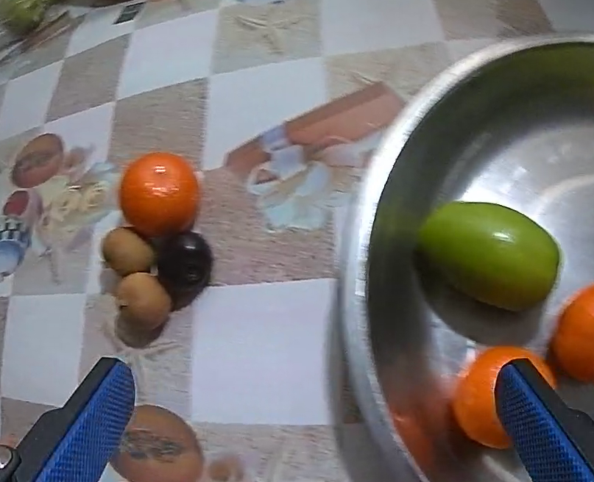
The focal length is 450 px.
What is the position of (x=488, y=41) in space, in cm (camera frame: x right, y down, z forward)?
(10.3, -10.9, 21.2)

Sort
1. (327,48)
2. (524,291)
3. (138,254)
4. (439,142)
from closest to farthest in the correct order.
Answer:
(524,291), (439,142), (138,254), (327,48)

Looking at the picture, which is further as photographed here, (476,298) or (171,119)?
(171,119)

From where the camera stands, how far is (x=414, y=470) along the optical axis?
0.421ft

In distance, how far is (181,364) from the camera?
0.644 feet

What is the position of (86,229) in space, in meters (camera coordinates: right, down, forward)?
(-0.120, -0.006, 0.237)

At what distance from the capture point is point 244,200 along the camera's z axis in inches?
8.50

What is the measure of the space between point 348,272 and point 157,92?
0.17 meters

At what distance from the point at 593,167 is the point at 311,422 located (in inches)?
6.76

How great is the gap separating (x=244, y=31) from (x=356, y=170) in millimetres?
123

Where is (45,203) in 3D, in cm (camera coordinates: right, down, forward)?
(-15.9, -2.3, 25.3)

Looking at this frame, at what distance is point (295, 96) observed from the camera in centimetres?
22.8

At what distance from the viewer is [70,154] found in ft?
0.85

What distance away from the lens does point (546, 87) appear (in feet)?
0.59

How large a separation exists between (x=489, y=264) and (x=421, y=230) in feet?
0.10

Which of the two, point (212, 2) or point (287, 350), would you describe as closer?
point (287, 350)

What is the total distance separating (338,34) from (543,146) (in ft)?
0.42

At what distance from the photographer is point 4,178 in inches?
10.80

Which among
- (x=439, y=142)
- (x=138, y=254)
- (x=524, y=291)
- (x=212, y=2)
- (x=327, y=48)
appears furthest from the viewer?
(x=212, y=2)

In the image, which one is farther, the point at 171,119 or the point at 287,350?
the point at 171,119

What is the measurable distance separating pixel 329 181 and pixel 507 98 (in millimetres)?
92

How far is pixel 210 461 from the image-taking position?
17.7 centimetres

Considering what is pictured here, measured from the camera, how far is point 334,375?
17.8 centimetres
